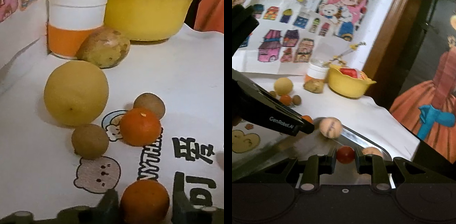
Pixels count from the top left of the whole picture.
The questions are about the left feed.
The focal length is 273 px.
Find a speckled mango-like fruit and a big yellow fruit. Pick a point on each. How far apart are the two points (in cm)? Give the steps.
Speckled mango-like fruit: at (103, 47), depth ~ 31.7 cm
Big yellow fruit: at (75, 93), depth ~ 20.6 cm
Gap in the image plane ~ 7.3 cm
Depth gap = 31.7 - 20.6 = 11.1 cm
Total distance = sqrt(gap in the image plane**2 + depth gap**2) = sqrt(7.3**2 + 11.1**2) = 13.3 cm
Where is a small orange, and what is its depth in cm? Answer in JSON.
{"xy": [144, 203], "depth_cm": 14.8}
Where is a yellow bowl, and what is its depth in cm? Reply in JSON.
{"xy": [148, 13], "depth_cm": 38.3}
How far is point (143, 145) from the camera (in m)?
0.23
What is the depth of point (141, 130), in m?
0.21
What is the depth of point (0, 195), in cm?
15.9
